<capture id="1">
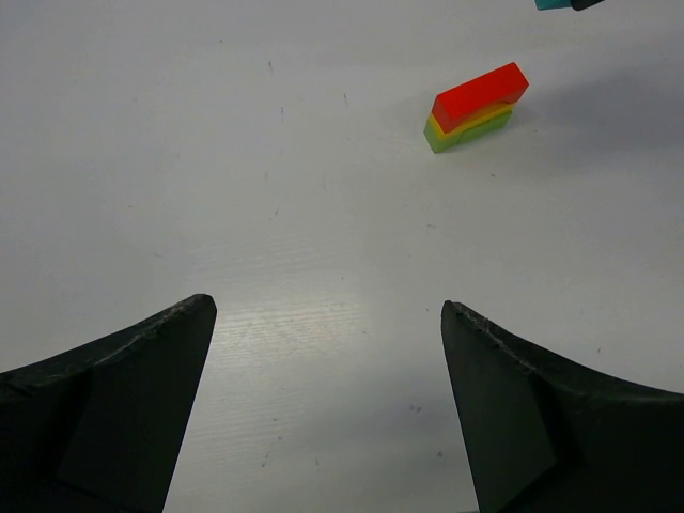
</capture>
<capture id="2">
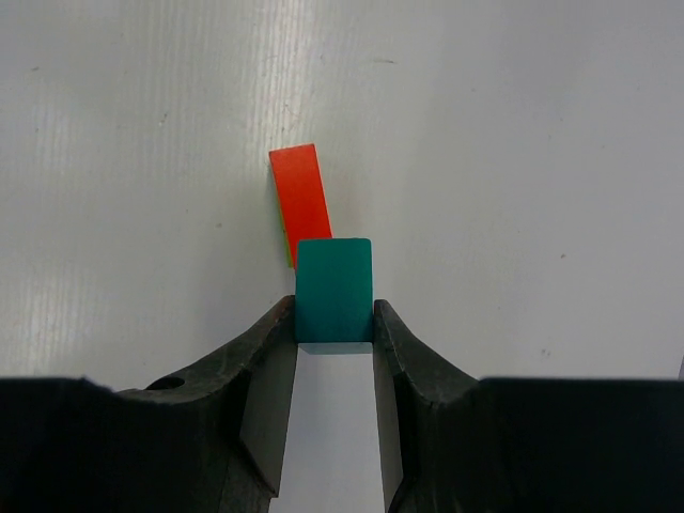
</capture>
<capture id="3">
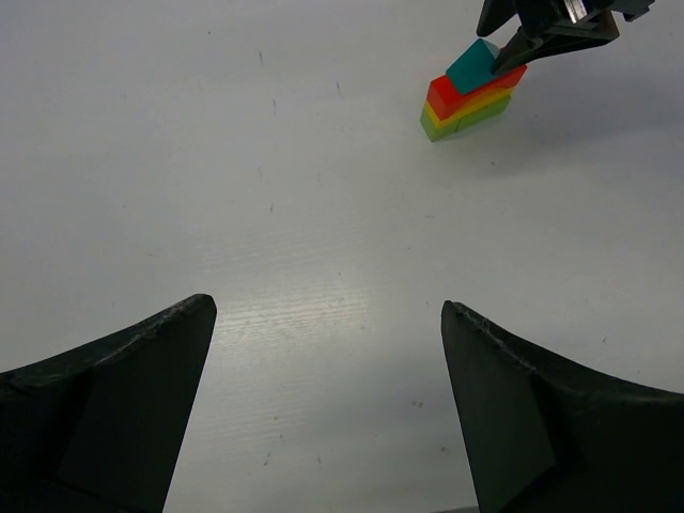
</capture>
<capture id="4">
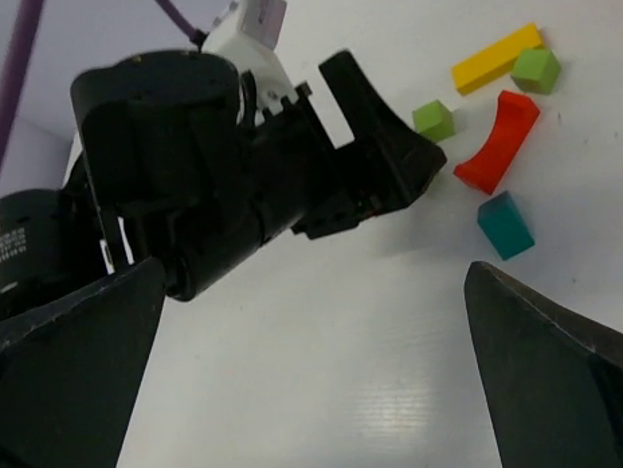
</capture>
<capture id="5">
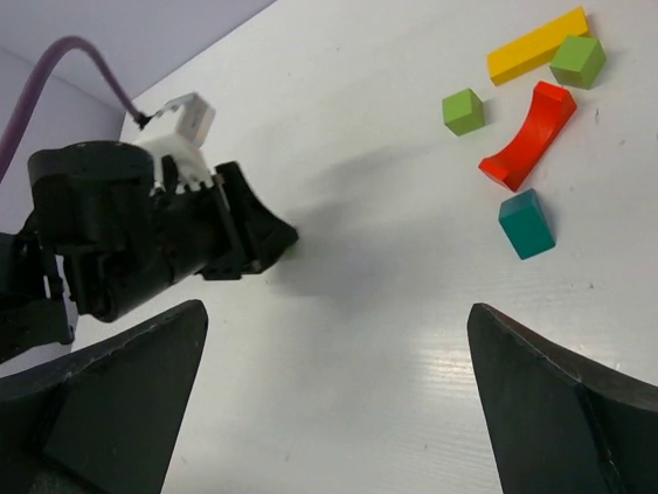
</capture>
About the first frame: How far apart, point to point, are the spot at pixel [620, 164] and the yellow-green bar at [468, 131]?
Around 15.0 centimeters.
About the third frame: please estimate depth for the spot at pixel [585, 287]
About 35.7 centimeters from the camera.
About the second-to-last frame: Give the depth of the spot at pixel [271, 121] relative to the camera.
About 30.2 centimeters from the camera.
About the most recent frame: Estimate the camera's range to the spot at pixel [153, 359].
11.4 centimeters.
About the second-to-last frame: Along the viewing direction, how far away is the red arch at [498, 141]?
About 38.9 centimeters.
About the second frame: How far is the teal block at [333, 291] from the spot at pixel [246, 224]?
Straight line: 16.9 centimeters.
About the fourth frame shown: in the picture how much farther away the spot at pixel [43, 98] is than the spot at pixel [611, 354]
Looks like 83.8 centimeters.
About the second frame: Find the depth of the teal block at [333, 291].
Around 13.9 centimeters.
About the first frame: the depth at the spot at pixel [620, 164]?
About 39.3 centimeters from the camera.
